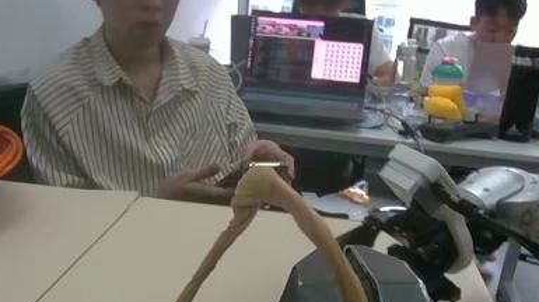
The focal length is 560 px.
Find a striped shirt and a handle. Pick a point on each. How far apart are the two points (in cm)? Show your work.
Striped shirt: pixel (93, 136), depth ≈ 89.8 cm
Handle: pixel (245, 203), depth ≈ 9.6 cm
Gap in the image plane ≈ 33.0 cm
Depth gap = 89.8 - 9.6 = 80.2 cm
Total distance = √(gap in the image plane² + depth gap²) = √(33.0² + 80.2²) = 86.7 cm
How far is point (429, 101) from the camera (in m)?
1.313
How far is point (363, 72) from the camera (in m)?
1.362
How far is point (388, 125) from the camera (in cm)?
131.8
